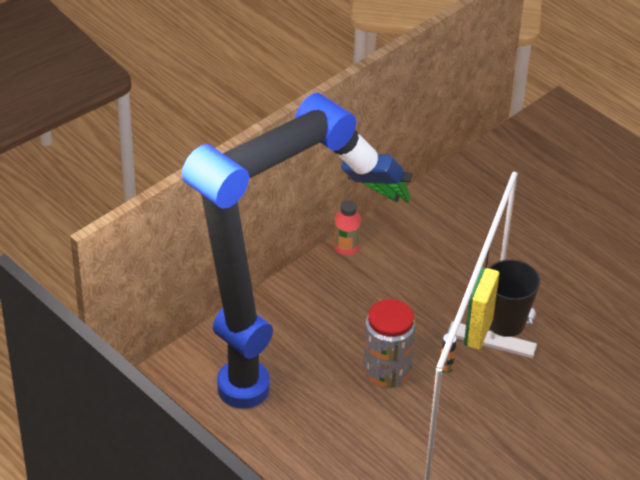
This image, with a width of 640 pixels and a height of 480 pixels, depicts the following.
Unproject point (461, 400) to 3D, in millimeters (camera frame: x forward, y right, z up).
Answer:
(3220, 249, -283)

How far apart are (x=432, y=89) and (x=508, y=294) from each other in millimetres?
797

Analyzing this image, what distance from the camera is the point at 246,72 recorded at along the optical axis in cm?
476.9

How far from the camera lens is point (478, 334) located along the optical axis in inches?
114.32

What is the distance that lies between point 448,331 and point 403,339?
0.19m

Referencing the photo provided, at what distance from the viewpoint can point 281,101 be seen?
4692 mm

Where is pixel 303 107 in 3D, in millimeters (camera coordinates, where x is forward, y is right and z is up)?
(3046, -27, 221)

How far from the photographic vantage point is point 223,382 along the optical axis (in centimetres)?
319.0

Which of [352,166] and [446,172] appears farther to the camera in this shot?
[446,172]

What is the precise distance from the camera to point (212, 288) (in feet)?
11.62

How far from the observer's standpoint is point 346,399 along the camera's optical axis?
3215mm

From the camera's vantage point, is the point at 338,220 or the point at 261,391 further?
the point at 338,220

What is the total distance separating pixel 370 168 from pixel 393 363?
1.122 feet

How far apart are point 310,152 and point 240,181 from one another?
0.75 m

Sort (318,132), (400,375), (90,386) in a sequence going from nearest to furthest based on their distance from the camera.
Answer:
(90,386)
(318,132)
(400,375)

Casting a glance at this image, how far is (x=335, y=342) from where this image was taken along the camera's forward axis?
3308 mm

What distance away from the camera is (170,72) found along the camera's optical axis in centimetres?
476.2
